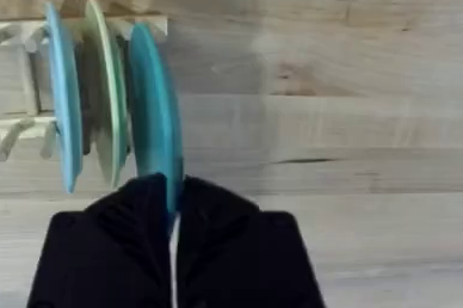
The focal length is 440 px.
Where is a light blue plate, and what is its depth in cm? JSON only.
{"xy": [63, 75], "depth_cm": 21.7}
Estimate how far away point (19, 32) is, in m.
0.29
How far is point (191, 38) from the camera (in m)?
0.33
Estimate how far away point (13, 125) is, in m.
0.32
